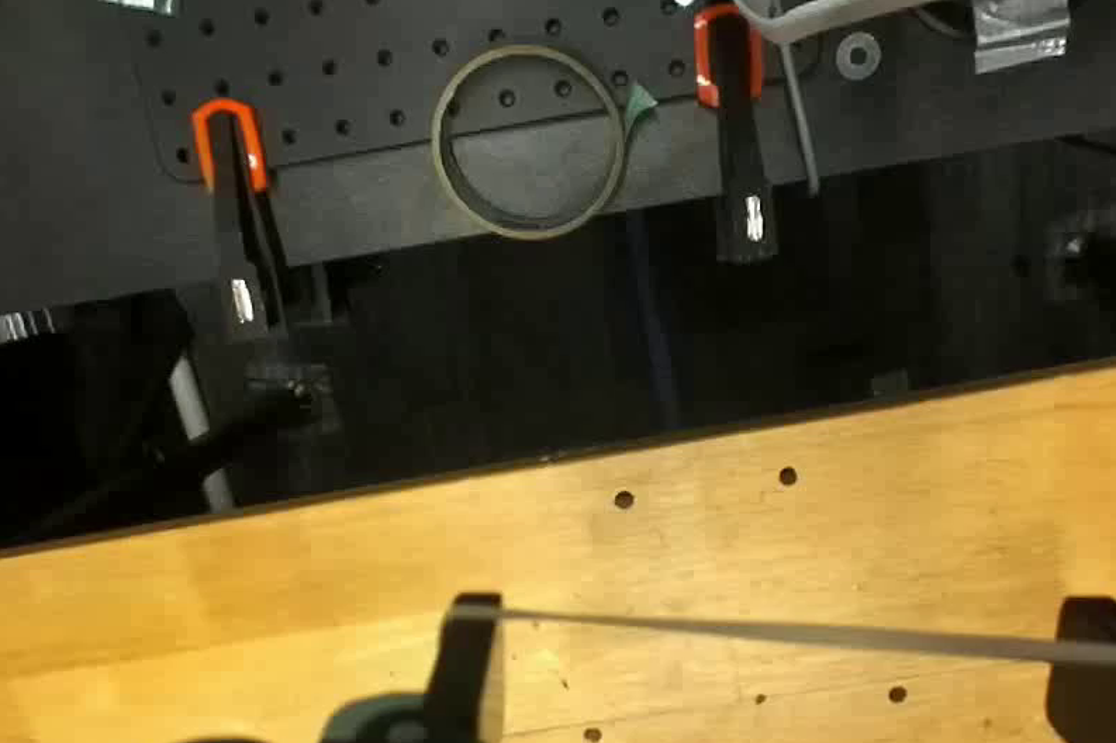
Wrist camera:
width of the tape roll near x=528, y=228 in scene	3.8 inches
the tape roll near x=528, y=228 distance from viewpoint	20.2 inches
